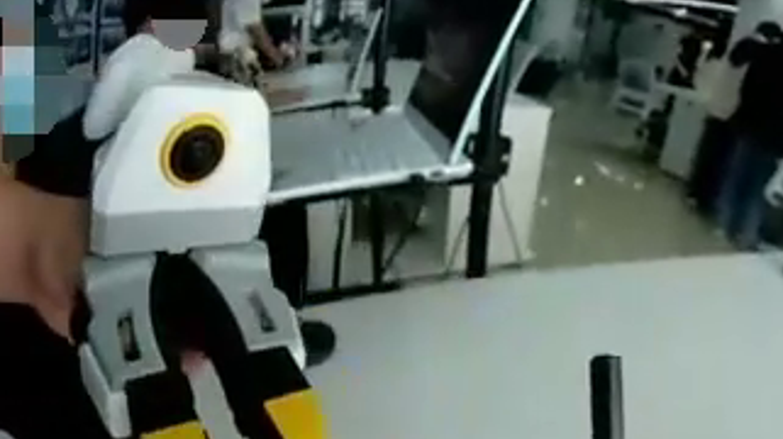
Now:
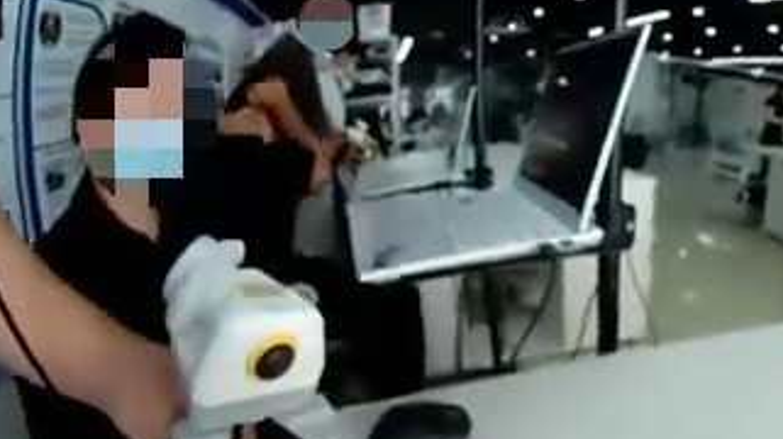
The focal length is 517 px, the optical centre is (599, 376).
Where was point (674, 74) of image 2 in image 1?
[594, 5]
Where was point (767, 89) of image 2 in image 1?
[684, 29]
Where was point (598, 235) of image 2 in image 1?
[469, 168]
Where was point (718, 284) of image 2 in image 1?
[608, 215]
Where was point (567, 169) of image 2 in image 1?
[447, 103]
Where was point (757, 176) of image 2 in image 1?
[660, 114]
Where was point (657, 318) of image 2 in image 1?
[537, 244]
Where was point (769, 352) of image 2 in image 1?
[627, 287]
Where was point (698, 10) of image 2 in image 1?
out of view
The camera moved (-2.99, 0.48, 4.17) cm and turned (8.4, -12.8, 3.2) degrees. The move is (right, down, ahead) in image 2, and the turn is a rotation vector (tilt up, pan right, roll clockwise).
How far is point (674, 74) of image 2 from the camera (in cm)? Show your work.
Match in image 1: (594, 5)
Lens distortion: too large to triangulate
Depth ~ 461.3 cm
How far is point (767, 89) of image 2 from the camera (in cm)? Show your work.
Match in image 1: (684, 29)
Lens distortion: too large to triangulate
Depth ~ 426.3 cm
